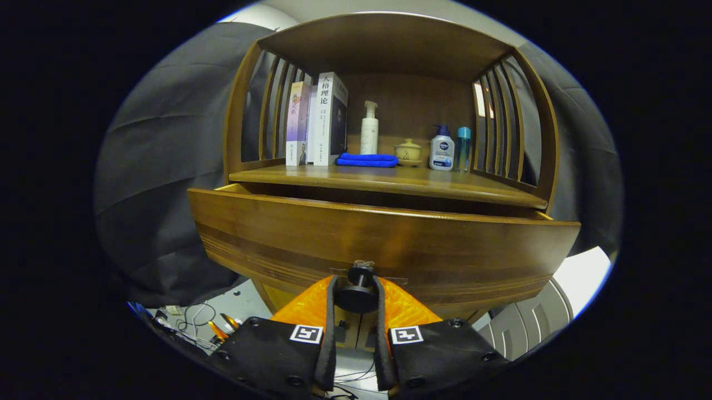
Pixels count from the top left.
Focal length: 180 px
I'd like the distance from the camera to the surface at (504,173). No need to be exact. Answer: approximately 30 cm
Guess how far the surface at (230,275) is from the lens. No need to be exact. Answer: approximately 70 cm
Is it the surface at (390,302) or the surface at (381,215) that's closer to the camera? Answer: the surface at (390,302)
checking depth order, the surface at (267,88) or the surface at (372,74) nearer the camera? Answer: the surface at (267,88)
